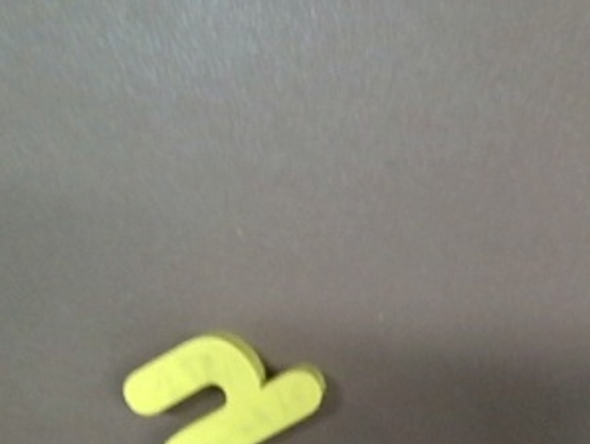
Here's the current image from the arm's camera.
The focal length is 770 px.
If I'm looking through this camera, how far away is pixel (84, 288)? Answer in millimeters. That's 161 mm.
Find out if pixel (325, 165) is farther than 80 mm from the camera Yes
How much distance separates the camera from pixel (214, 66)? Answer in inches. It's 6.2 in away.
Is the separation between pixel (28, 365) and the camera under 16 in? Yes
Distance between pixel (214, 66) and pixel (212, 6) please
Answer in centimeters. Somewhere around 1.1 cm.
